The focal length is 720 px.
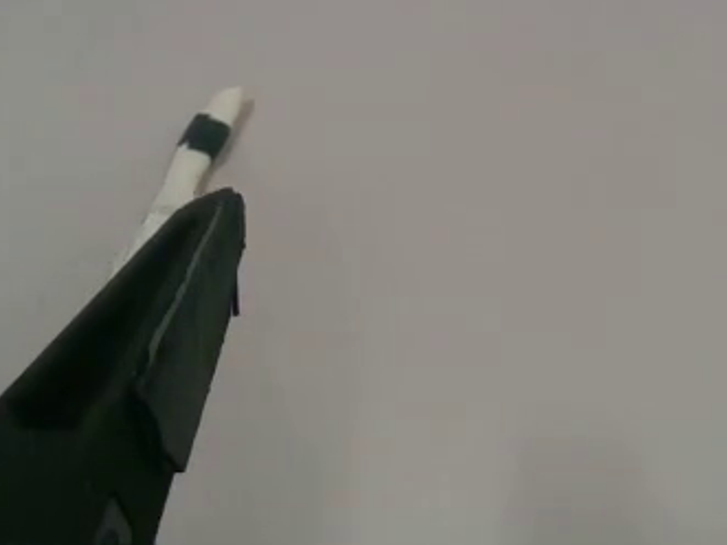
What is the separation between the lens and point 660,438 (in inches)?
11.64

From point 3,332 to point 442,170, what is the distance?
0.232 m

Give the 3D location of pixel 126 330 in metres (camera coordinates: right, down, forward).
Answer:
(-0.029, 0.007, 0.094)

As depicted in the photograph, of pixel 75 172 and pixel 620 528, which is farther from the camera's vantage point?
pixel 75 172

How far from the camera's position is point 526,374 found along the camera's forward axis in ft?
1.051

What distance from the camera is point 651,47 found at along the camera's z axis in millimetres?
447

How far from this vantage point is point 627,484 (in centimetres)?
28.7

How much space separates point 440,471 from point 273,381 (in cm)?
8.6

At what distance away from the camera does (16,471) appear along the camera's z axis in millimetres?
75

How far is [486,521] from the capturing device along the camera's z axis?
0.940 ft

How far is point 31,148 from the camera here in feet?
1.461

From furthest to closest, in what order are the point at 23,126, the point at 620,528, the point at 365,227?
the point at 23,126, the point at 365,227, the point at 620,528

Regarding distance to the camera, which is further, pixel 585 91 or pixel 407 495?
pixel 585 91

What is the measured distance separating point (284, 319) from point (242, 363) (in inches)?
1.11

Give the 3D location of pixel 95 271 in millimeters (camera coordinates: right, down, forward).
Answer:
(-133, -1, 382)

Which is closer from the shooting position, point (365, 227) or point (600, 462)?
point (600, 462)

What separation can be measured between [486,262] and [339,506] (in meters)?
0.137

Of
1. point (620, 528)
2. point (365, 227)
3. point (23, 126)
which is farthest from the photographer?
point (23, 126)

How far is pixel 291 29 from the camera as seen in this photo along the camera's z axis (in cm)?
49.5

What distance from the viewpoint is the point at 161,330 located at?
0.094m

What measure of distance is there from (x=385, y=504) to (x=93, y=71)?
34.8cm

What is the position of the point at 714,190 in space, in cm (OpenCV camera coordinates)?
(19.2, -4.5, 36.9)

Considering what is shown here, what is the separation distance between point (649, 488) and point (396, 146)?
0.230 metres
